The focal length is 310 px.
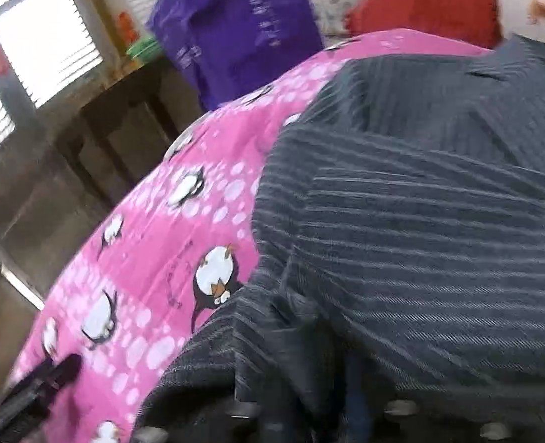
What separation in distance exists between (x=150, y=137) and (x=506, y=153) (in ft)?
8.238

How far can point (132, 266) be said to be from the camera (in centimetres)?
24.7

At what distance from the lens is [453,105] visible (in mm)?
168

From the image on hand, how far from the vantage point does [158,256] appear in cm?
23.7

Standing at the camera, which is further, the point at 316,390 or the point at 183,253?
the point at 183,253

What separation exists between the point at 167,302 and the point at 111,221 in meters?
0.197

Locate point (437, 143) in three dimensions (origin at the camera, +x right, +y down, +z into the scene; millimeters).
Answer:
(96, -51, 163)

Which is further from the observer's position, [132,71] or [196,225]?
[132,71]

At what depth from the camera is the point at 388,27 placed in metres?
0.603

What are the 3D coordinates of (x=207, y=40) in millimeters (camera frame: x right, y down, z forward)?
(-136, -354, 518)

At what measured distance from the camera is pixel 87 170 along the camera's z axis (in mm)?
1957

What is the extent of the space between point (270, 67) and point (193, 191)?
38.5cm

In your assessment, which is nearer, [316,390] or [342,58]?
[316,390]

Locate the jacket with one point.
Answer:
(487, 228)

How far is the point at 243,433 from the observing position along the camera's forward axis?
6.3 centimetres

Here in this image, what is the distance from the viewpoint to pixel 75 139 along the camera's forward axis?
1.801 metres

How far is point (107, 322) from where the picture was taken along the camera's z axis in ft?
0.693

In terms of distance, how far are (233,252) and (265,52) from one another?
48.1 centimetres
